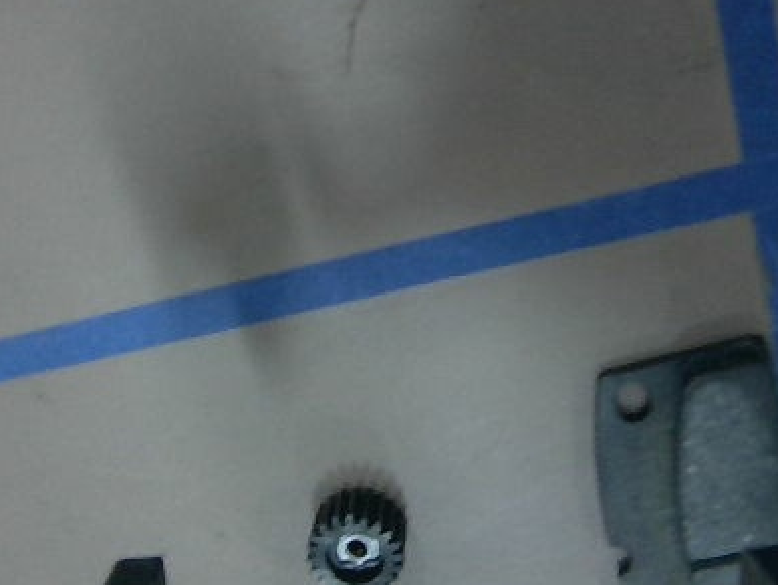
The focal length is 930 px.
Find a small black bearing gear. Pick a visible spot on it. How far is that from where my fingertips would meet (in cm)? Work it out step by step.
Where the fingertips would meet: pixel (446, 573), depth ~ 16.0 cm
Small black bearing gear: pixel (357, 535), depth ~ 20.6 cm
Forward = object depth - fingertip depth = 20.6 - 16.0 = 4.6 cm
Right of the fingertips ~ -1.6 cm
Down from the fingertips ~ 0.8 cm
Total distance = sqrt(forward**2 + right**2 + down**2) = sqrt(4.6**2 + (-1.6)**2 + 0.8**2) = 4.9 cm
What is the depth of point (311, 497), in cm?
21.3
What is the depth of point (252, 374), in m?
0.204
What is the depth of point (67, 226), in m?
0.197
